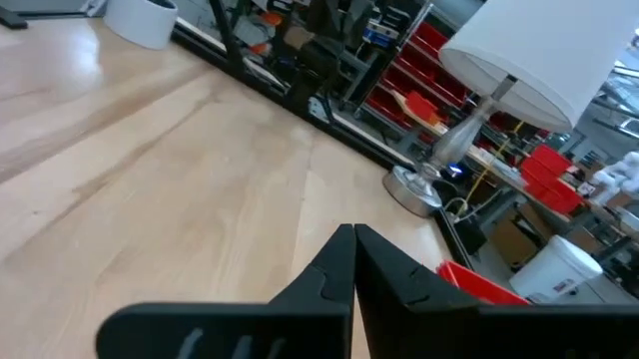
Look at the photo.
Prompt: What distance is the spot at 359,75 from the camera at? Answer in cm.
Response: 407.9cm.

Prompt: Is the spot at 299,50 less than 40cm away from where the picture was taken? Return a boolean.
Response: False

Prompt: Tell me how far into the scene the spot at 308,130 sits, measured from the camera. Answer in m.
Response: 0.662m.

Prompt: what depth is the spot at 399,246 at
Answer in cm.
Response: 49.4cm.

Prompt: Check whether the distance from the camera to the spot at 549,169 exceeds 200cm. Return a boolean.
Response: True

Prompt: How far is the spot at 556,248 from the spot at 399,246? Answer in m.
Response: 2.969m.

